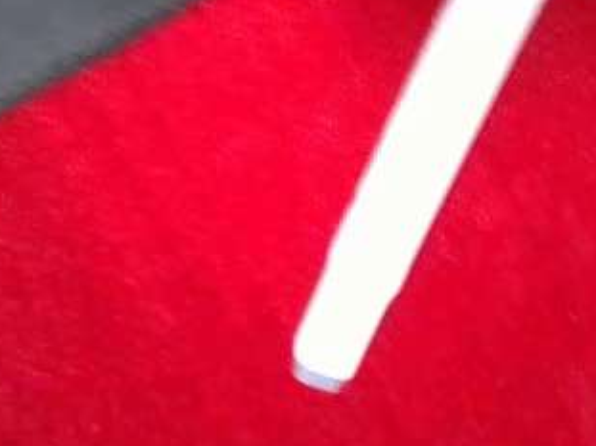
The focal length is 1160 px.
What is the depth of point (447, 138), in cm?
25.3
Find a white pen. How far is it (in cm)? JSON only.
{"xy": [462, 81], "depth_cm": 24.8}
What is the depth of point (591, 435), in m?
0.295
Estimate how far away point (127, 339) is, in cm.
28.3
